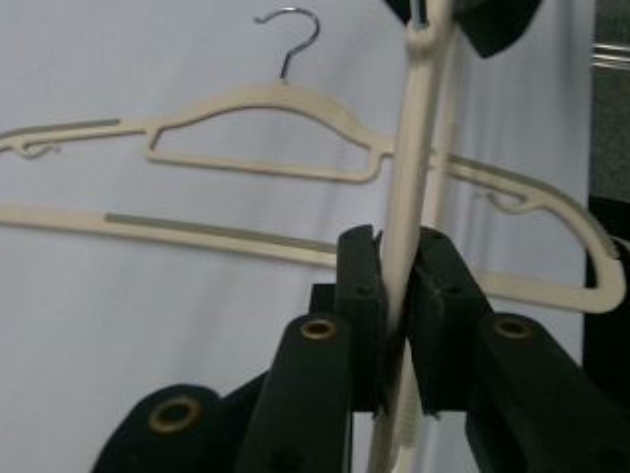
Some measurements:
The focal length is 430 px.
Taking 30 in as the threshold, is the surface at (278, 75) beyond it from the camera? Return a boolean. false
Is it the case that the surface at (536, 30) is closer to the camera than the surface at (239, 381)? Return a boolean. false
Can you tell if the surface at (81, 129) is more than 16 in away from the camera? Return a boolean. false
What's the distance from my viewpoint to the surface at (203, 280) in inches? roughly 9.3 in
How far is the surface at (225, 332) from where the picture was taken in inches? roughly 8.8 in
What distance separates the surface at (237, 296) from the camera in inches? roughly 9.1 in
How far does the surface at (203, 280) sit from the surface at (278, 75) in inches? roughly 6.0 in
